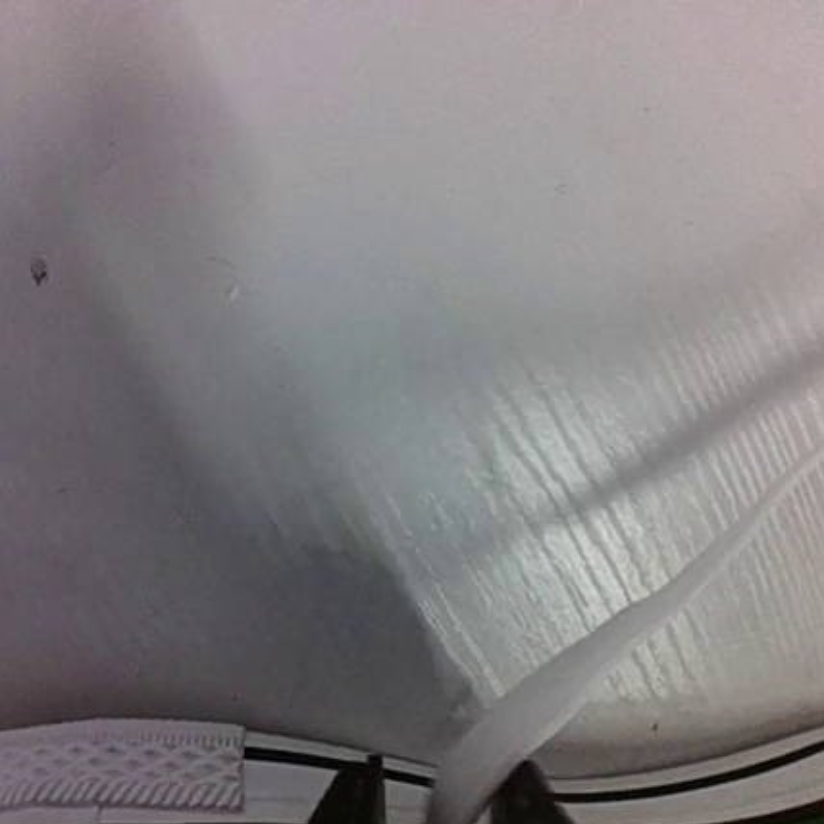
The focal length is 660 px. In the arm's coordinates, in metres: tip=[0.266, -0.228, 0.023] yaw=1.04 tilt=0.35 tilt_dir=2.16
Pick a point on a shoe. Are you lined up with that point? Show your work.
Shoe: at (79, 823)
Spot straight below the gripper: (426, 701)
Error right in the image ≈ -0.058 m
Error up in the image ≈ -0.004 m
Image right, in the arm's axes = (cos(yaw), sin(yaw)) = (cos(1.04), sin(1.04)) = (0.506, 0.862)
Image up, in the arm's axes = (-sin(yaw), cos(yaw)) = (-0.862, 0.506)
Move = error right · image right + error up · image up = -0.058 · (0.506, 0.862) + (-0.004) · (-0.862, 0.506) = (-0.026, -0.052) m
Target = tip + move = (0.266, -0.228) + (-0.026, -0.052) = (0.240, -0.280) m
Distance to move = √((-0.026)² + (-0.052)²) = 0.058 m
Lined up (within 0.02 m)? 0.058 ≥ 0.02, so no
